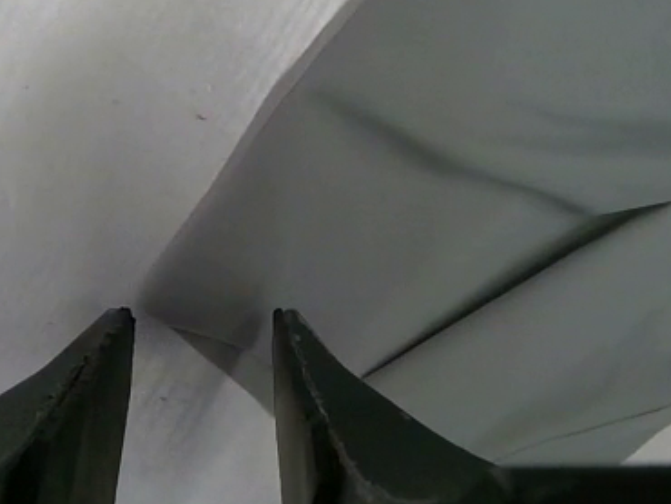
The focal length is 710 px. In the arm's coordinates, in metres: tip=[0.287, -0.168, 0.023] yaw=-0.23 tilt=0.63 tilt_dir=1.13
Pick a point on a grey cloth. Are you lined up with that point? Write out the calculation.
Grey cloth: at (528, 193)
Where the gripper would land if lowered vertically: (198, 294)
Gap right in the picture ≈ 0.080 m
Gap up in the picture ≈ 0.022 m
Picture right, in the arm's axes = (cos(yaw), sin(yaw)) = (cos(-0.23), sin(-0.23)) = (0.974, -0.228)
Picture up, in the arm's axes = (-sin(yaw), cos(yaw)) = (0.228, 0.974)
Move = gap right × picture right + gap up × picture up = 0.080 × (0.974, -0.228) + 0.022 × (0.228, 0.974) = (0.083, 0.003) m
Target = tip + move = (0.287, -0.168) + (0.083, 0.003) = (0.370, -0.165) m
Length of the move = √(0.083² + 0.003²) = 0.083 m
Lined up (within 0.02 m)? 0.083 ≥ 0.02, so no
